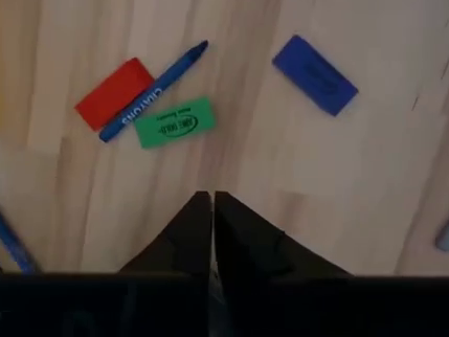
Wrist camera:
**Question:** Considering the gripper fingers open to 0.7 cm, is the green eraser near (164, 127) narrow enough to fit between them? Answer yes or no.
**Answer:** No.

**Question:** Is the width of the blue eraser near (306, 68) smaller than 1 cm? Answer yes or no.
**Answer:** No.

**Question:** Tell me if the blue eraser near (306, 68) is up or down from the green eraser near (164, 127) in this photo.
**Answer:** up

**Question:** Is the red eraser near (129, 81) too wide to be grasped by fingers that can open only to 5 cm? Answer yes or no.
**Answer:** No.

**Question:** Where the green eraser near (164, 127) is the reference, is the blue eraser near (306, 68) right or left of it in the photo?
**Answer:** right

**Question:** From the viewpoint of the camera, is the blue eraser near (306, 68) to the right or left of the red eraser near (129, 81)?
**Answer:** right

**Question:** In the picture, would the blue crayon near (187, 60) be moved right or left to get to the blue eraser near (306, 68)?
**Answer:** right

